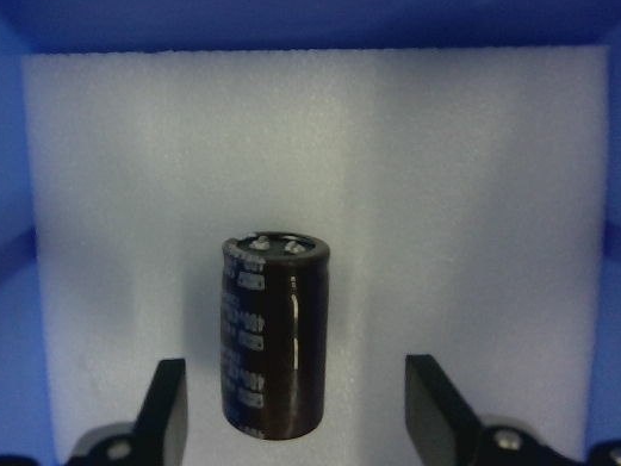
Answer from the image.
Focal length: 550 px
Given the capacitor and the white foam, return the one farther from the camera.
My answer is the white foam.
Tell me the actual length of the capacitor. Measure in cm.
Roughly 6.0 centimetres at its longest.
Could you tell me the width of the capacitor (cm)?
The capacitor: about 3.1 centimetres.
